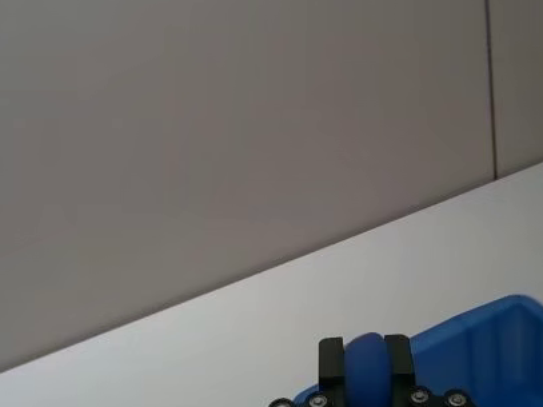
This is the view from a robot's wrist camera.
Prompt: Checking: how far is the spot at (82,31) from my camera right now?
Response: Around 44.1 centimetres.

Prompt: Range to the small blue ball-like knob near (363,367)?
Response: Around 16.0 centimetres.

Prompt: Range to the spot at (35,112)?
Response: Around 45.2 centimetres.

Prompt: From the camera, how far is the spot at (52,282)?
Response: Around 50.6 centimetres.

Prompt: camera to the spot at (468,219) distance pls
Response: Around 57.5 centimetres.

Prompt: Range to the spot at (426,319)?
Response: Around 45.1 centimetres.

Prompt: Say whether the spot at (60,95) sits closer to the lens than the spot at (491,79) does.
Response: Yes.

